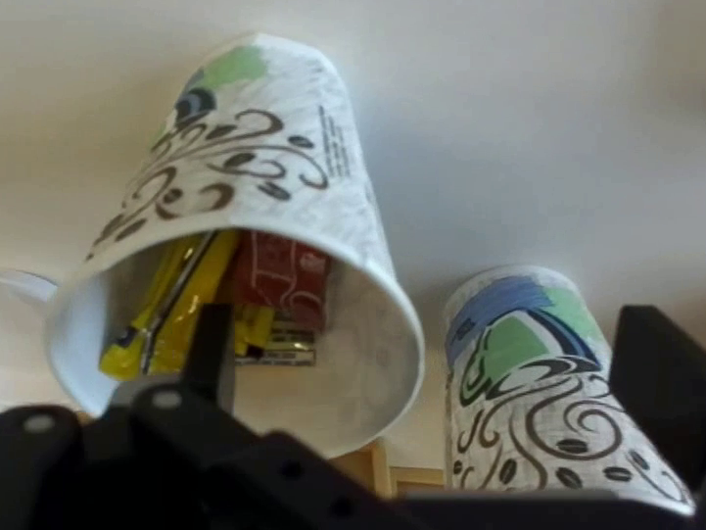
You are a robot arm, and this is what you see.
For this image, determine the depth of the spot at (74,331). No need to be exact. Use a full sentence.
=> The distance from the camera to the spot at (74,331) is 170 mm.
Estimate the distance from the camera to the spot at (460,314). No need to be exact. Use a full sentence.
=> The distance from the camera to the spot at (460,314) is 294 mm.
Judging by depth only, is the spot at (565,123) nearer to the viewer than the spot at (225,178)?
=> No.
